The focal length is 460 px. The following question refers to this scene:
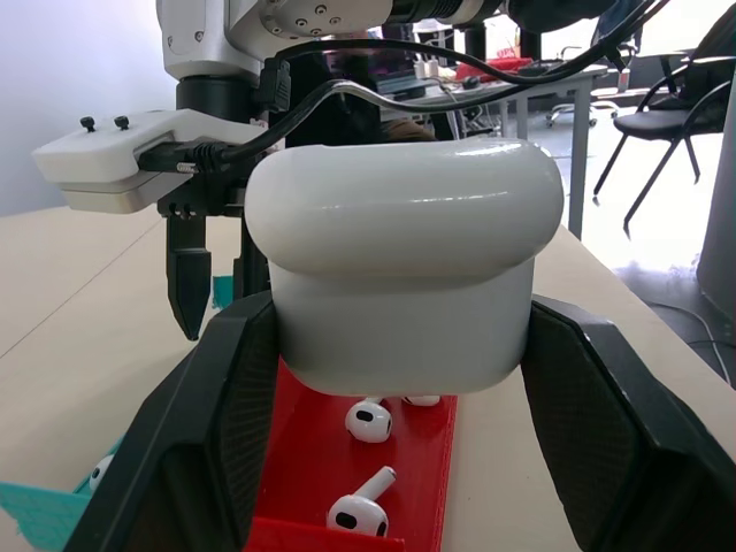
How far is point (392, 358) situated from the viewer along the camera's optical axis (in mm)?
86

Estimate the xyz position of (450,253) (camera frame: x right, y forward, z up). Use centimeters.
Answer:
(1.3, 7.3, 0.4)

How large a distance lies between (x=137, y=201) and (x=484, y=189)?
0.492 ft

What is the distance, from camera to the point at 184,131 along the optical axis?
19.5cm

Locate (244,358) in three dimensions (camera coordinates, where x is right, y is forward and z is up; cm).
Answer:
(-2.0, 7.3, -1.3)

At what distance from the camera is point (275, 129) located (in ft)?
0.68

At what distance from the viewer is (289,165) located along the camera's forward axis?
7.8 centimetres

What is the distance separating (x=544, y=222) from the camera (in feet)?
0.24

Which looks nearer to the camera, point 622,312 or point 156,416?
point 156,416

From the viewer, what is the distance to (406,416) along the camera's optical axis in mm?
226

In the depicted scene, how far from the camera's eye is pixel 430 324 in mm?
84

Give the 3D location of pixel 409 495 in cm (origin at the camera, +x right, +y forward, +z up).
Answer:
(1.8, 18.2, -8.8)

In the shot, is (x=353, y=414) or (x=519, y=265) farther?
(x=353, y=414)

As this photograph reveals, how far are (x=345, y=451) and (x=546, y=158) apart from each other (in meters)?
0.18

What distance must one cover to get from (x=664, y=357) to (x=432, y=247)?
0.24 meters

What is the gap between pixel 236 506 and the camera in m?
0.07

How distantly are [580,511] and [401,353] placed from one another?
1.50 inches

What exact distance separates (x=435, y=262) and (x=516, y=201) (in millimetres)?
16

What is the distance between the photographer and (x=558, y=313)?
3.19 inches

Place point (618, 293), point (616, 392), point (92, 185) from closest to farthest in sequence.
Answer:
point (616, 392)
point (92, 185)
point (618, 293)

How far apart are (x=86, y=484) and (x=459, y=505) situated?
0.535ft

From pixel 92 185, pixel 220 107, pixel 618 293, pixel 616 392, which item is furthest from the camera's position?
pixel 618 293

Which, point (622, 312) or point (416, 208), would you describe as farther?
point (622, 312)
